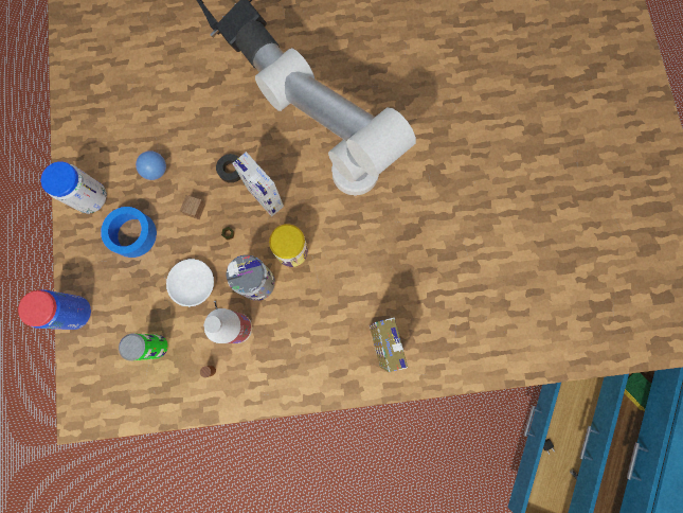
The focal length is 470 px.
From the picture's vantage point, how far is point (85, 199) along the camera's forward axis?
1.02m

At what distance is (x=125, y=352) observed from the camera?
0.90 metres

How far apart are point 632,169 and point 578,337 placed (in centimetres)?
41.0

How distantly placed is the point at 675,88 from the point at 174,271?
227.6 centimetres

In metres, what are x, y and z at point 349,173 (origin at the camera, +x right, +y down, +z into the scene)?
(0.016, -0.170, 0.962)

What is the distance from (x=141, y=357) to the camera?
90.9 cm

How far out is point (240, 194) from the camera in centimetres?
109.7

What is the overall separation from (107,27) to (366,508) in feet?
5.99

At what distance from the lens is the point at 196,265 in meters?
1.05

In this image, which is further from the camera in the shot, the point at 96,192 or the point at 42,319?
the point at 96,192

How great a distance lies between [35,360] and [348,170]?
1729 mm

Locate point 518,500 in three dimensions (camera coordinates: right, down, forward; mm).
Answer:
(564, 782, 1541)

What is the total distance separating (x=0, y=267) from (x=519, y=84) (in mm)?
2140

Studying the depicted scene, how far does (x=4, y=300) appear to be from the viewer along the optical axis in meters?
1.96

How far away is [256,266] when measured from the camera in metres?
0.91

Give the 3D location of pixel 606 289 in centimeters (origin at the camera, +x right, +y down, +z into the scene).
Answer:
(57.7, 7.3, 106.1)

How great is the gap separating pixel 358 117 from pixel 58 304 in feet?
2.28

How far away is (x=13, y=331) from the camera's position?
1.93 meters

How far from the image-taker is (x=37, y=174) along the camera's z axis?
206.1 cm

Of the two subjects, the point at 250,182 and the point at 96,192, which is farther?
the point at 96,192
